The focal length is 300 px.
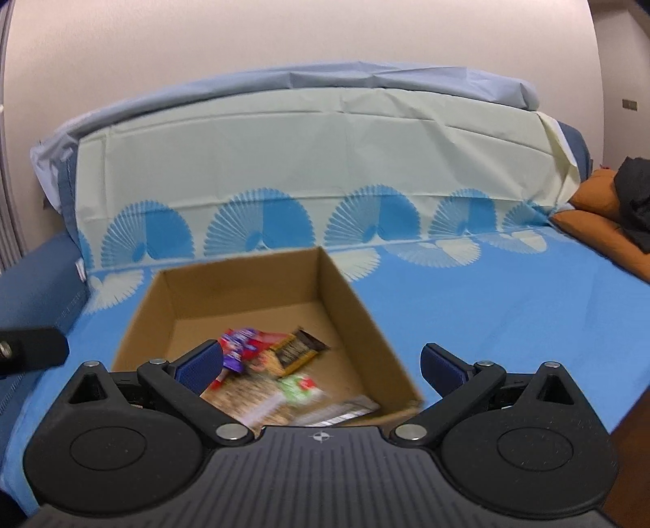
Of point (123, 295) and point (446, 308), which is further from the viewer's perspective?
point (123, 295)

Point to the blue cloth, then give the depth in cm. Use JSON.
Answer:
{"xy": [488, 309], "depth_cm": 51.4}

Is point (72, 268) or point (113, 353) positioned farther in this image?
point (72, 268)

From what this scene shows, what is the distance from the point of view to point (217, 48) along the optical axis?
0.660 m

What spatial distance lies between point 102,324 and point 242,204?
43.3 centimetres

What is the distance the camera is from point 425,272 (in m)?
0.658

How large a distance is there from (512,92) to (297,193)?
0.868 meters

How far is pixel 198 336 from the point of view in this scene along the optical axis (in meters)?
0.460

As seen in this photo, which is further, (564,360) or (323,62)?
(323,62)

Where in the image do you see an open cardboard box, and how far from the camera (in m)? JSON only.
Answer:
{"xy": [349, 301], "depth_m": 0.371}

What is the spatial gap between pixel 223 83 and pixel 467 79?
761mm

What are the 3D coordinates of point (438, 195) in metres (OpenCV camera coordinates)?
(0.328, -0.216, 0.795)

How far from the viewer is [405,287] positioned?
23.93 inches

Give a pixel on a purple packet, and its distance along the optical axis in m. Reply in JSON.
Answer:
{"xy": [240, 345], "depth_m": 0.398}

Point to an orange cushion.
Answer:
(601, 219)

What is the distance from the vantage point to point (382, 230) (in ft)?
2.603

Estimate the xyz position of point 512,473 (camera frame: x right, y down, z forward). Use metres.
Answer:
(0.035, 0.037, 0.038)

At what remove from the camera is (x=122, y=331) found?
0.505 m

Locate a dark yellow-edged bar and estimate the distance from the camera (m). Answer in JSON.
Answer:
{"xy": [297, 351], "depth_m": 0.385}

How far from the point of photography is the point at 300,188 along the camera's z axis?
72.5 centimetres

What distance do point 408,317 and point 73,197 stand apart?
859 mm

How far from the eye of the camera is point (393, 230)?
798 millimetres
